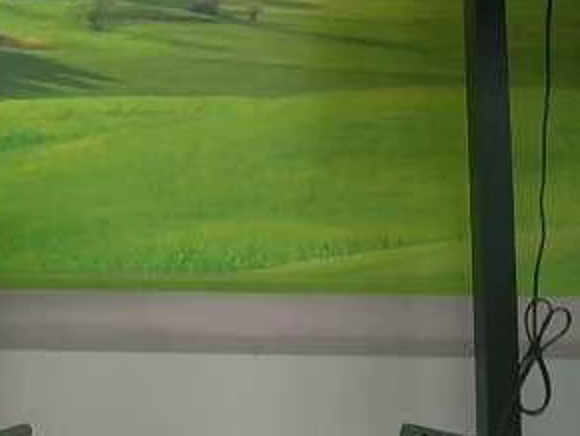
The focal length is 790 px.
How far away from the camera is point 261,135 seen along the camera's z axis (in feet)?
3.748

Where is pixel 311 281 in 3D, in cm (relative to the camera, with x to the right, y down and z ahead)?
(2.7, 8.9, 110.7)

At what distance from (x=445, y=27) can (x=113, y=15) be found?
486 millimetres

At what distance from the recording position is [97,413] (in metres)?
1.041

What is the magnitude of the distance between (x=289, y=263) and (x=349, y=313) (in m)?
0.107

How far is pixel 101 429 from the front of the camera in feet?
3.404

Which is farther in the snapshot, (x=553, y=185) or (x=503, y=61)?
(x=553, y=185)

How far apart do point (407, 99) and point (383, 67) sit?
0.058 metres

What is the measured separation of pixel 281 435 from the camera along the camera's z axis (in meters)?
1.060

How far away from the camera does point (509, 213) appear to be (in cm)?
100.7

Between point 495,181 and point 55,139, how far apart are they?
1.964ft

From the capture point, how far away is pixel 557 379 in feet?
3.650

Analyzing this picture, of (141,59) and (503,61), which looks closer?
(503,61)

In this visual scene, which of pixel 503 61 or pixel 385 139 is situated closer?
pixel 503 61

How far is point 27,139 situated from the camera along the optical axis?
1108 mm

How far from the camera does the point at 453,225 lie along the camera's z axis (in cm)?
114.1

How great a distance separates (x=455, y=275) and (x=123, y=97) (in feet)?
1.748

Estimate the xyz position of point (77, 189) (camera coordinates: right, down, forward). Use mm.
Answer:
(-304, -41, 1100)

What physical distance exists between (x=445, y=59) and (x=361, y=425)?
53.6 centimetres

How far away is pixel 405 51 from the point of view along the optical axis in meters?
1.189

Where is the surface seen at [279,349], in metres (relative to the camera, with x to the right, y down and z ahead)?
(-0.016, 0.181, 1.083)
